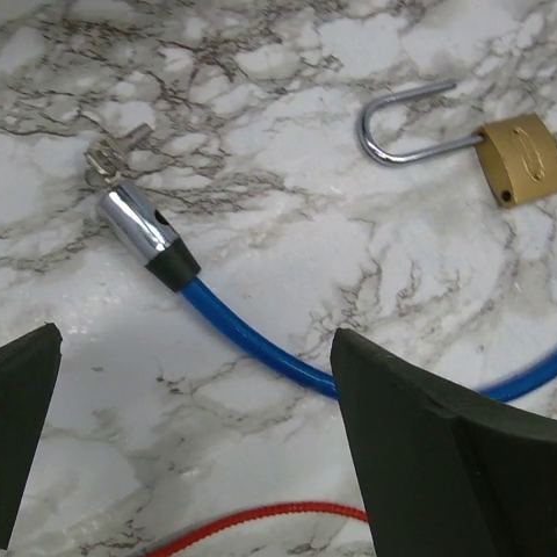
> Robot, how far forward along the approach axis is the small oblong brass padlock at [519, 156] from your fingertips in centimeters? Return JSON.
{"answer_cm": 16.4}
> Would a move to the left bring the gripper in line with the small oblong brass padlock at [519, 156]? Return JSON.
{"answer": false}
